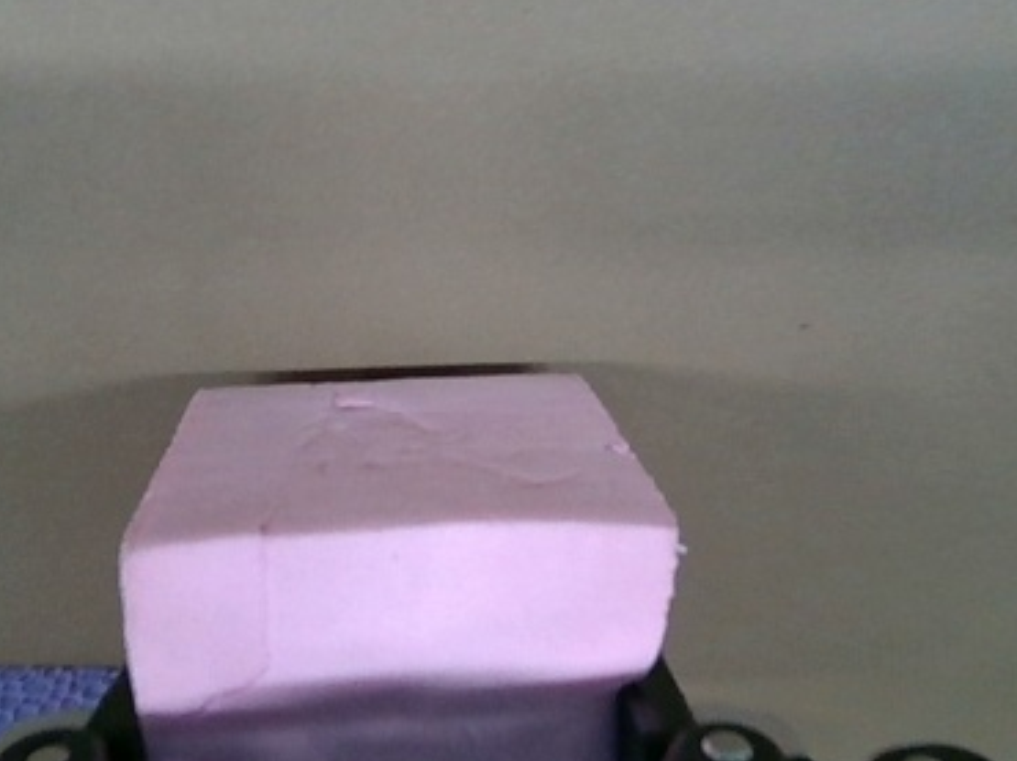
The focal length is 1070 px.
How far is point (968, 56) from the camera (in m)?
0.181
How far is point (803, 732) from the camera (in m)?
0.220
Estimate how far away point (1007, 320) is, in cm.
19.6
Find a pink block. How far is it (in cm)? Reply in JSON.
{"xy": [397, 589], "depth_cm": 10.3}
